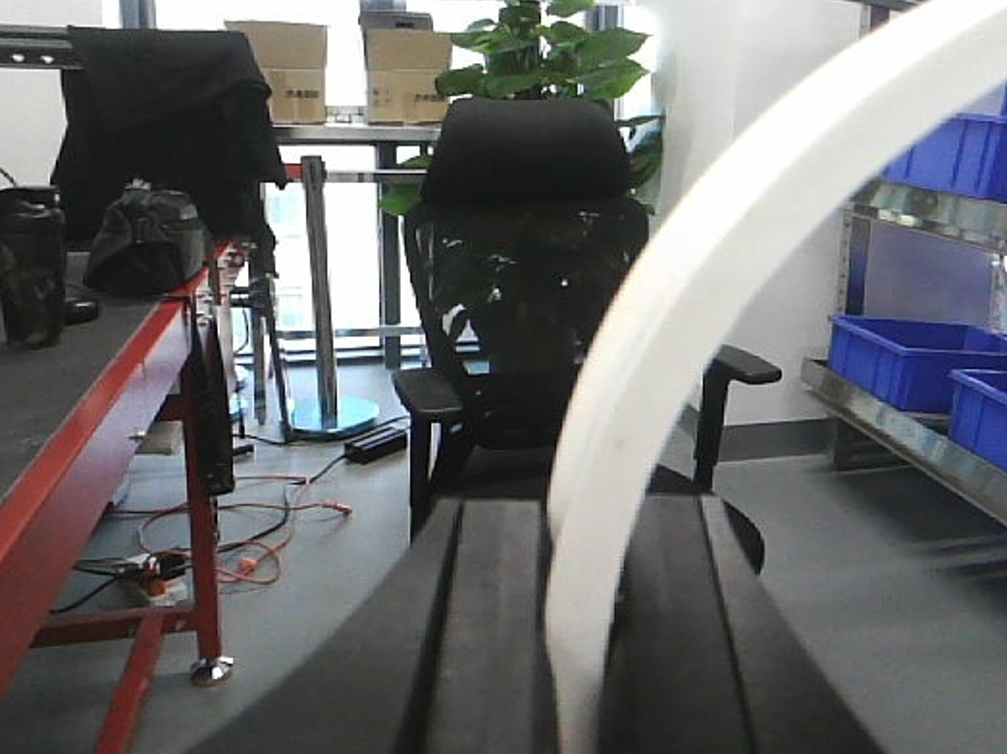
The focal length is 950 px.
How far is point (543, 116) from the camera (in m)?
1.744
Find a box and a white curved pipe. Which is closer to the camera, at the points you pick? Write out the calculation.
Box: at (405, 58), depth: about 278.3 cm
White curved pipe: at (859, 110), depth: about 7.7 cm
Depths: 7.7 < 278.3
Answer: white curved pipe
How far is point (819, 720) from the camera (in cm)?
7.1
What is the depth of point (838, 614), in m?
2.009
